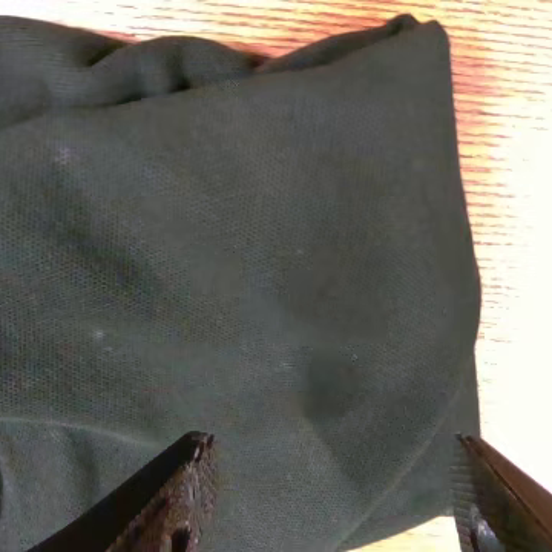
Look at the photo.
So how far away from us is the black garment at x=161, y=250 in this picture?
13.7 centimetres

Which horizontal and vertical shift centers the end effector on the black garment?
4.8 centimetres to the left, 2.0 centimetres up

